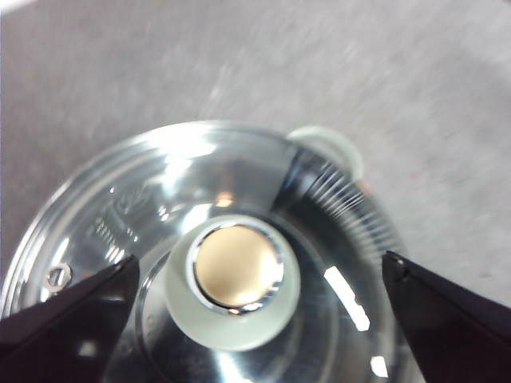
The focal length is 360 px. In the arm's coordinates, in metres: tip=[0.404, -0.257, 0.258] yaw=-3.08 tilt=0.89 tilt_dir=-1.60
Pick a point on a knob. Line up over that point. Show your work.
Knob: pixel (237, 279)
Where the gripper would land: (252, 293)
Offset right in the picture ≈ -0.008 m
Offset up in the picture ≈ 0.006 m
Picture right, in the arm's axes = (cos(yaw), sin(yaw)) = (cos(-3.08), sin(-3.08)) = (-0.998, -0.062)
Picture up, in the arm's axes = (-sin(yaw), cos(yaw)) = (0.062, -0.998)
Move = offset right × picture right + offset up × picture up = -0.008 × (-0.998, -0.062) + 0.006 × (0.062, -0.998) = (0.008, -0.005) m
Target = tip + move = (0.404, -0.257) + (0.008, -0.005) = (0.412, -0.262) m
Distance to move = √(0.008² + (-0.005)²) = 0.009 m
Lined up to begin with (within 0.02 m)? 0.009 < 0.02, so yes
